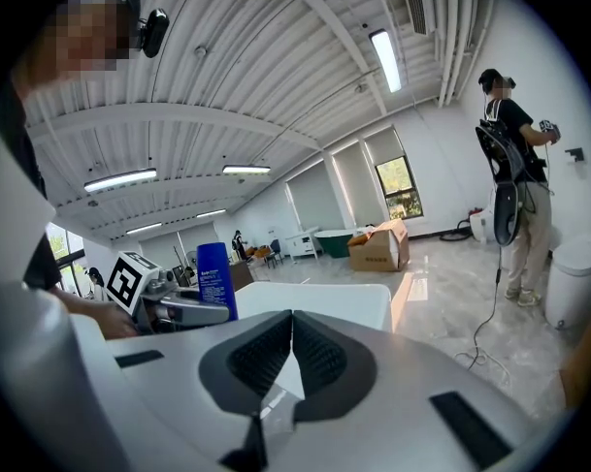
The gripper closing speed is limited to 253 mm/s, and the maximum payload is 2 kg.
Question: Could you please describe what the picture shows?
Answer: A wide-angle view from a gripper shows a blue bottle near a white surface in a bright room, with people wearing head-mounted equipment and an open cardboard box in the background.

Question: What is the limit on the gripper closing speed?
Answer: The gripper closing speed is limited to 253 mm/s.

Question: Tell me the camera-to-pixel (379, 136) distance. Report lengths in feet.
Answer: 8.9 feet.

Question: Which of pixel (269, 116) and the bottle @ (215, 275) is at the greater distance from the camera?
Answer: Pixel (269, 116).

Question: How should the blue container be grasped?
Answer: Gently around its sides, keeping it upright

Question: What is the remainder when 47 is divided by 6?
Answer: The remainder is 5

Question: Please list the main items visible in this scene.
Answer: Bottle, cardboard box, gripper, people, windows, ceiling lights

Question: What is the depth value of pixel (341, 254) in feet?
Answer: 10.8 feet.

